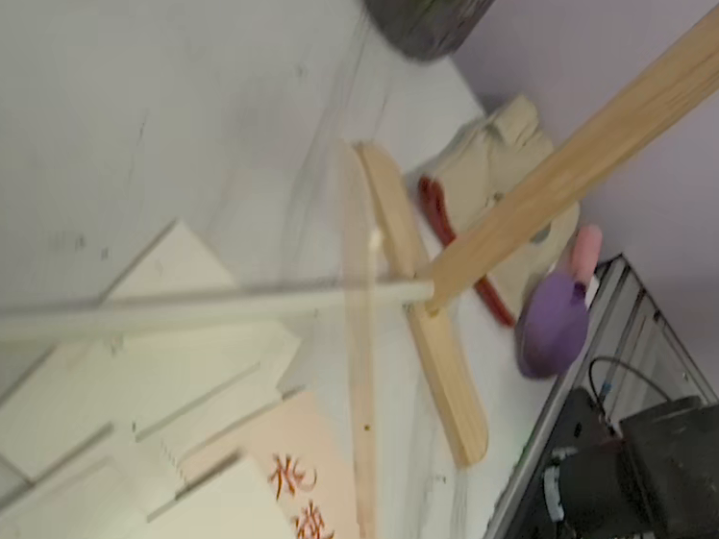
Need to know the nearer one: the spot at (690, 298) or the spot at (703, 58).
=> The spot at (703, 58).
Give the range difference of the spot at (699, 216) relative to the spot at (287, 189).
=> 0.218 m.
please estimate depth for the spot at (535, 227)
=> 0.384 m.
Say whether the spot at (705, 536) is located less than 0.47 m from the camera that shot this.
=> Yep.
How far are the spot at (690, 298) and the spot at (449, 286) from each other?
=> 0.392 m.
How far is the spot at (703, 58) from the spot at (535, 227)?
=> 0.120 m.
